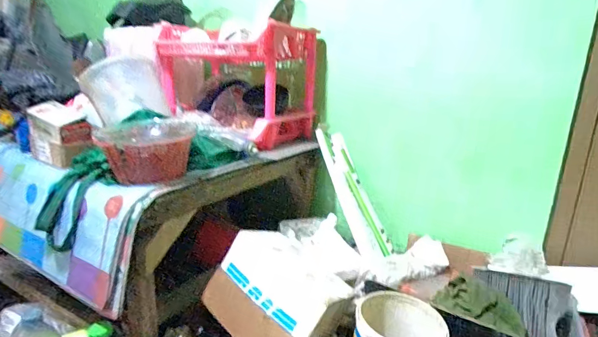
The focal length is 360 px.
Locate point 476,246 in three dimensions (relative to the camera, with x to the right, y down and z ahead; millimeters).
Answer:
(524, 229, 1064)

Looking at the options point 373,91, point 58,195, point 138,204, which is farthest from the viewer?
point 373,91

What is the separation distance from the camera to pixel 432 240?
110.5 centimetres

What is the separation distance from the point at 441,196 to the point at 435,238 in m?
0.132

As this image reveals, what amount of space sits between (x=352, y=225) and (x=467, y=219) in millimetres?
341

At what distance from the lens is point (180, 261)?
33.16 inches

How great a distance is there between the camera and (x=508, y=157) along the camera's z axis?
1008mm

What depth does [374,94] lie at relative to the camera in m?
1.173

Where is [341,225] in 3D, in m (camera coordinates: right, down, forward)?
(0.149, 0.199, 1.273)

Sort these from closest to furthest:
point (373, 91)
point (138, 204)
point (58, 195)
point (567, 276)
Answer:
point (138, 204)
point (58, 195)
point (567, 276)
point (373, 91)

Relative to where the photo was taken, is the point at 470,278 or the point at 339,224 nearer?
the point at 470,278

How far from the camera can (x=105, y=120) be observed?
3.190 ft

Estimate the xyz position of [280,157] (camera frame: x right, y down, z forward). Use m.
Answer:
(-0.054, -0.033, 1.069)

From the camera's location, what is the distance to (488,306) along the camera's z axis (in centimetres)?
82.1

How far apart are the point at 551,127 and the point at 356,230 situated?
1.933 feet

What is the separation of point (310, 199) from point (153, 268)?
24.15 inches

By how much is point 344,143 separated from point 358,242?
12.75 inches

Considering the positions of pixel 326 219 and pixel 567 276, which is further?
pixel 326 219

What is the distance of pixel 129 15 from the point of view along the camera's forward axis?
1124 mm

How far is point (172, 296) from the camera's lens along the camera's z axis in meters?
0.846

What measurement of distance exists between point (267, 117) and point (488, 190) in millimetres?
674

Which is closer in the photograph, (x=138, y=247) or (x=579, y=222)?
(x=138, y=247)

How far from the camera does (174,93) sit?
3.931 feet
